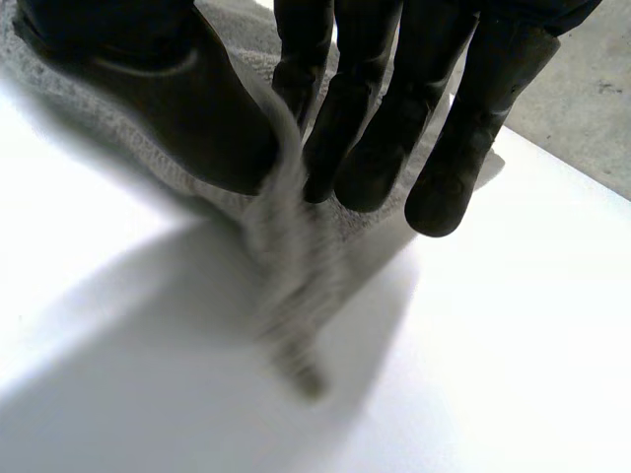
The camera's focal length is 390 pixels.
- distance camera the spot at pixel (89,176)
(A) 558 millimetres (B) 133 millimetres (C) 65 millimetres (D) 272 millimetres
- D
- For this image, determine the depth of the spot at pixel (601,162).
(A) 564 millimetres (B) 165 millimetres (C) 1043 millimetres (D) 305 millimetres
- A
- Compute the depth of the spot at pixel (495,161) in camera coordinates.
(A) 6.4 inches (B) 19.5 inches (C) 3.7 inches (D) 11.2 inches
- B
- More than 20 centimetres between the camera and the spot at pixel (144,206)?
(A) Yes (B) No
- A
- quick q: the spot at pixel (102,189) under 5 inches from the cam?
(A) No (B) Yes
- A
